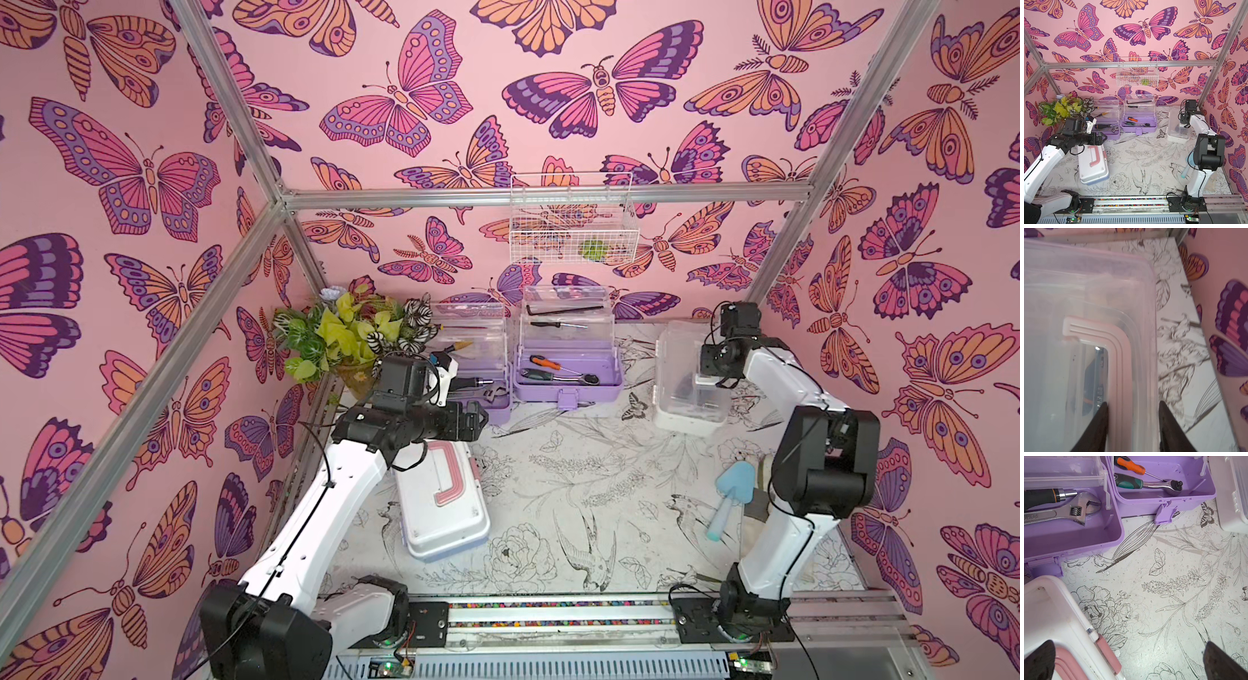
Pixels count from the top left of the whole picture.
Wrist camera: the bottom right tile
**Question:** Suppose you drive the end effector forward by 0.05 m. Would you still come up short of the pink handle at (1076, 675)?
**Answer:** No

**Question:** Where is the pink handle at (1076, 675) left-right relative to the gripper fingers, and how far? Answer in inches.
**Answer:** Left by 2.2 in

